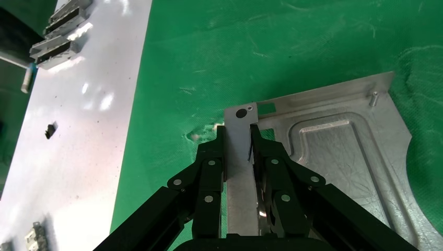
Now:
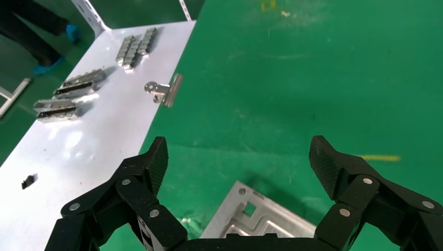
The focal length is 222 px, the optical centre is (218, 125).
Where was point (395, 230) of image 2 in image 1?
on the gripper
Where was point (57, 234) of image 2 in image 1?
on the gripper
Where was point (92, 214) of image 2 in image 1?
on the gripper
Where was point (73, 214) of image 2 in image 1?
on the gripper
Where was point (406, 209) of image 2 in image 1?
on the gripper
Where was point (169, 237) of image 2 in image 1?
on the gripper
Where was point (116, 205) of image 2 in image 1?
on the gripper
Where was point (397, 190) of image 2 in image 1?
on the gripper
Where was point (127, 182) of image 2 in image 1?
on the gripper
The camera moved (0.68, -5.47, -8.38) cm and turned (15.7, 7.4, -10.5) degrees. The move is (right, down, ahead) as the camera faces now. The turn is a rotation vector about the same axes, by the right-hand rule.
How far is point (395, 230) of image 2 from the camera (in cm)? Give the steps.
In image 1: it moves with the camera, so can't triangulate
Estimated depth ≈ 10.0 cm
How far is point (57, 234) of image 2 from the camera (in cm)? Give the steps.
In image 1: it moves with the camera, so can't triangulate
Estimated depth ≈ 8.1 cm
